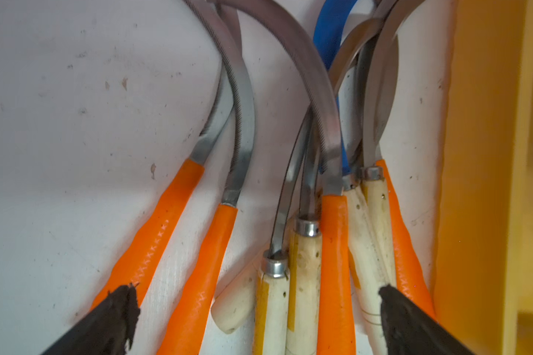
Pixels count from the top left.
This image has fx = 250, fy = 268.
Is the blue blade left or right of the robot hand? Right
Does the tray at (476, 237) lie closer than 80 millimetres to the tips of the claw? No
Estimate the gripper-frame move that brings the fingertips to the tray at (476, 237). Right by 151 millimetres, then down by 30 millimetres, then forward by 63 millimetres
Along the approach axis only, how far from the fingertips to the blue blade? 158 millimetres
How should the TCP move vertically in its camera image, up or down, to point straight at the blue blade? Up
